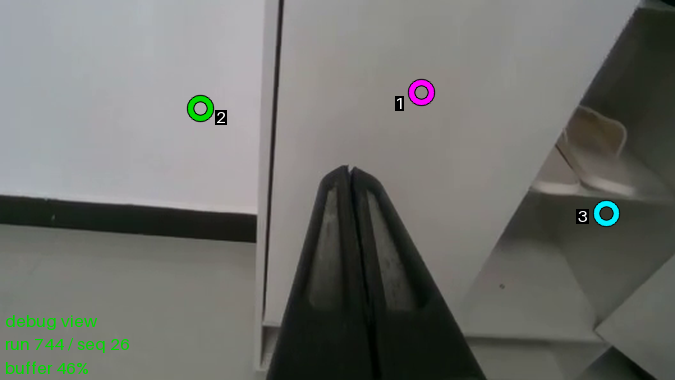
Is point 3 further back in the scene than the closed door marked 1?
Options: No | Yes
Yes
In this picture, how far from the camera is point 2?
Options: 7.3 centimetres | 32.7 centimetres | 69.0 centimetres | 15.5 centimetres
69.0 centimetres
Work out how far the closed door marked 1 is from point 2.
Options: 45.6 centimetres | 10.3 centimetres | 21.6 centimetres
45.6 centimetres
